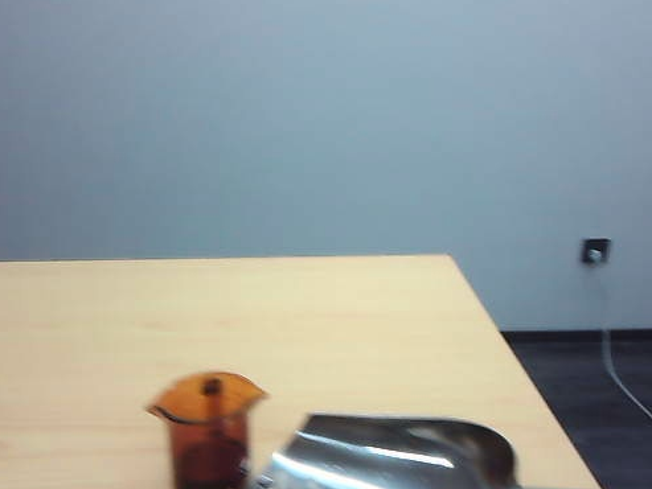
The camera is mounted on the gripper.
Operator: What's the range from the camera to the socket at column 598, row 253?
Robot: 2.02 meters.
Operator: depth from camera for the surface at column 411, row 450
Robot: 0.38 meters.
Operator: Distance to the surface at column 86, row 82 exceeds distance to the surface at column 616, row 483 by how much?
Robot: 0.24 meters.
